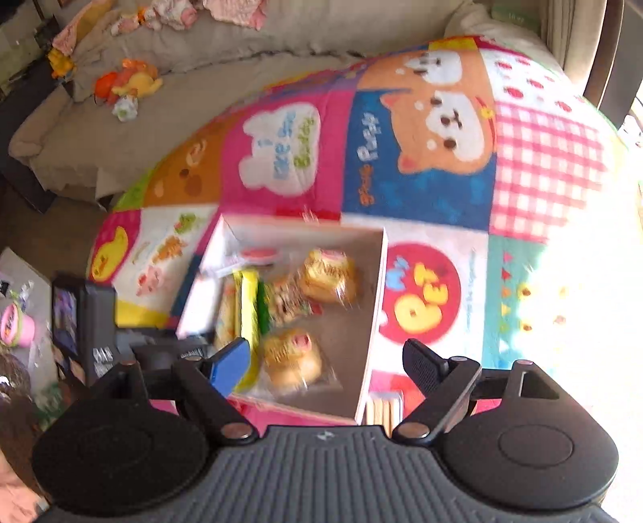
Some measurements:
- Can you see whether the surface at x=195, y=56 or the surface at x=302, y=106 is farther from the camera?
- The surface at x=195, y=56
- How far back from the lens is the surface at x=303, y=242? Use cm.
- 32.8 cm
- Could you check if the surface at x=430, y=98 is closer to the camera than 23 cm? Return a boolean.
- False
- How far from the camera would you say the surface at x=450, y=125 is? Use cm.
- 31.8 cm
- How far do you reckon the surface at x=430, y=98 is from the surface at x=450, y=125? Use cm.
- 4.7 cm
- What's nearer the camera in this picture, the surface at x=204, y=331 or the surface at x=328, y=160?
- The surface at x=204, y=331
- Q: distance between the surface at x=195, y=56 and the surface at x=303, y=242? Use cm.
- 105.2 cm
